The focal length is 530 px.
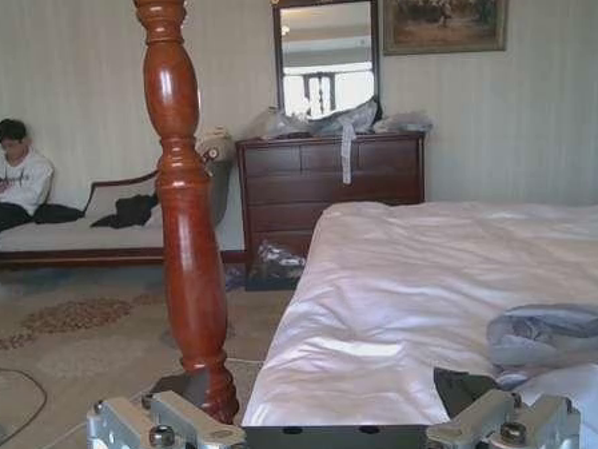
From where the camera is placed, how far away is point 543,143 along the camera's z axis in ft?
12.145

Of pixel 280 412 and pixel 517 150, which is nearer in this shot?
pixel 280 412

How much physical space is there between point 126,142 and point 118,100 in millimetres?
301

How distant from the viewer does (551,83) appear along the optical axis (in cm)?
363.8

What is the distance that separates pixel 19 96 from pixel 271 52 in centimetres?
193.6

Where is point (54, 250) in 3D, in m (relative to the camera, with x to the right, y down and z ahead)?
(-1.573, 0.170, 3.339)

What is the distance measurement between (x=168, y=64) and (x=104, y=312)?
2.407 m

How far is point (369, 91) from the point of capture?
12.142 feet

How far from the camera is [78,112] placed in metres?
3.949

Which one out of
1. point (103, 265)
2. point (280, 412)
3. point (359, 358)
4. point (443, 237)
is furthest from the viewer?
point (103, 265)

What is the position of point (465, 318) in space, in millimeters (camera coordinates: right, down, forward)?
(231, 131, 725)

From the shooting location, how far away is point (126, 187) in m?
3.873

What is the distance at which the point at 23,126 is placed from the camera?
385.4 cm

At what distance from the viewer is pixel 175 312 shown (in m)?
0.826

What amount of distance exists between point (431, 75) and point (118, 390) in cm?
288.9

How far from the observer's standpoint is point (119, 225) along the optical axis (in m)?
3.424

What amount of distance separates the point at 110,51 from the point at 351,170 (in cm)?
199.5

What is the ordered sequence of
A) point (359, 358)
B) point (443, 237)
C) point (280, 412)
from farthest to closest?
1. point (443, 237)
2. point (359, 358)
3. point (280, 412)

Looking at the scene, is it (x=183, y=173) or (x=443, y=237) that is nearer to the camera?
(x=183, y=173)

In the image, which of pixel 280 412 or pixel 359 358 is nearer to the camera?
pixel 280 412

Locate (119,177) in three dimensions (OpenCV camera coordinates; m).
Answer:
(-1.362, -0.355, 3.997)

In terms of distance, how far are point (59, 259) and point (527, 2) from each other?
3.496 metres

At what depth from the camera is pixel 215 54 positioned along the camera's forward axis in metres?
3.790
